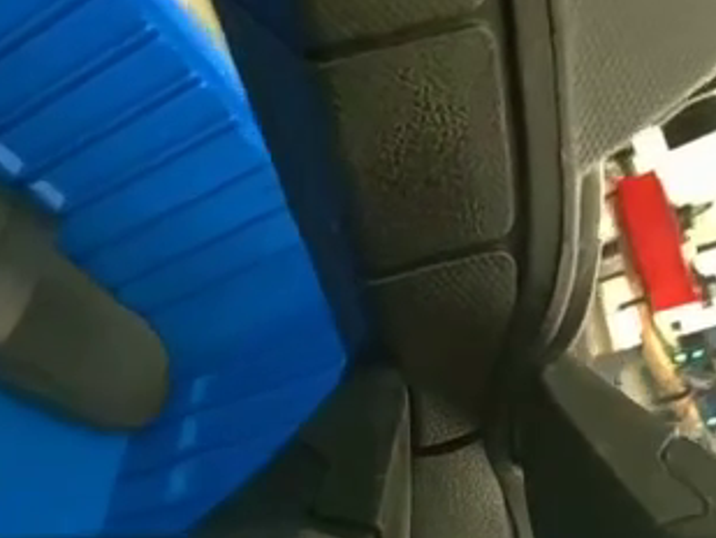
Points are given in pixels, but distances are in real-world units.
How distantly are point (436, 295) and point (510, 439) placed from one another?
0.084 feet

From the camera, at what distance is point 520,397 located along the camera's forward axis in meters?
0.097

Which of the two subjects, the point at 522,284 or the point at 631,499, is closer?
the point at 631,499

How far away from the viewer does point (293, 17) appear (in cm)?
7.3

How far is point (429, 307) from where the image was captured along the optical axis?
88 mm

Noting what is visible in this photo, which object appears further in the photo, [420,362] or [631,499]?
[420,362]

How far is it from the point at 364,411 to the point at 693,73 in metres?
0.054

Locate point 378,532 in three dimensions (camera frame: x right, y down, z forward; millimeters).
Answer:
(2, 21, 61)

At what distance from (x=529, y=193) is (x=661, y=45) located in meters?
0.023

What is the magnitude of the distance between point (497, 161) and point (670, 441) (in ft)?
0.108

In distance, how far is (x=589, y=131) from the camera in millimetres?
81

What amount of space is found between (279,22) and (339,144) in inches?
0.53

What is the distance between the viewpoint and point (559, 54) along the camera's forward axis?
7.4 centimetres

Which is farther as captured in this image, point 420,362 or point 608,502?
point 420,362

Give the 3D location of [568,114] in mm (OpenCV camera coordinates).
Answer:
(22, -16, 77)

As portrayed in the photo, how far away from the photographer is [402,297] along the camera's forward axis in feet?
0.285

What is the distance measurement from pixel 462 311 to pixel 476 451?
0.072 feet

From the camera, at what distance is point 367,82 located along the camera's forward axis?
7.4 cm

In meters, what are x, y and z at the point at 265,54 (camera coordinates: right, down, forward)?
(-0.010, -0.023, 0.081)

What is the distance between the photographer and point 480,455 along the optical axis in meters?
0.100

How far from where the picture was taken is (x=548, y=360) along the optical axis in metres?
0.094
